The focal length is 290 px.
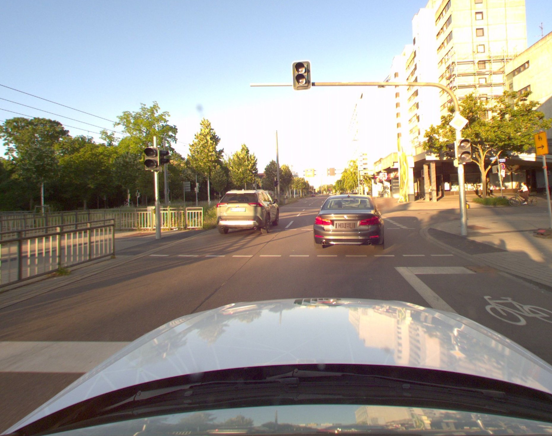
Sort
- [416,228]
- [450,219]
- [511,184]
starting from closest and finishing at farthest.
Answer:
[416,228] → [450,219] → [511,184]

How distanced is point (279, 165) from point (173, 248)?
37.8 meters

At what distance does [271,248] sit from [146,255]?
10.2 ft

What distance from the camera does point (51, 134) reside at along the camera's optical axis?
260 ft

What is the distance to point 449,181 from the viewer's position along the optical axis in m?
37.3

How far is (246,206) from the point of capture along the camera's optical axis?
1020cm

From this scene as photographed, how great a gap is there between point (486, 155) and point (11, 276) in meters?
33.6

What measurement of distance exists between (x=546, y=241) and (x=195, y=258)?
349 inches

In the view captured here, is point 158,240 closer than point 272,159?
Yes

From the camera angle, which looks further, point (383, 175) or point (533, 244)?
point (383, 175)

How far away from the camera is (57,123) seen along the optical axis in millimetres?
82843

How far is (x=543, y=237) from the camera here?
7.09 metres

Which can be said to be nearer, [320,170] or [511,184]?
[511,184]

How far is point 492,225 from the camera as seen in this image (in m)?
10.1

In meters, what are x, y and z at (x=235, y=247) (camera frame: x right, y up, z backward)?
(-1.11, -0.80, -8.60)

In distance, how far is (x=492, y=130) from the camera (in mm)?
21603

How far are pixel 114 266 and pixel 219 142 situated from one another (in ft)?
48.5

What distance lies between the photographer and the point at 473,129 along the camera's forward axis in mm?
21418

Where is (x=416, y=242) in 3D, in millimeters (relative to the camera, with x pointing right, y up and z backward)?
(4198, -725, -8190)

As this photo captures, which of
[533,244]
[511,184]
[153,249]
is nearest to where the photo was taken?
[533,244]

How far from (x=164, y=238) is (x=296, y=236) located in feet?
14.8

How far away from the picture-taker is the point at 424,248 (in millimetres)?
7279

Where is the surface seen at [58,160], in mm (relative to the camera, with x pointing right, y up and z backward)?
(-15238, 4192, -22374)
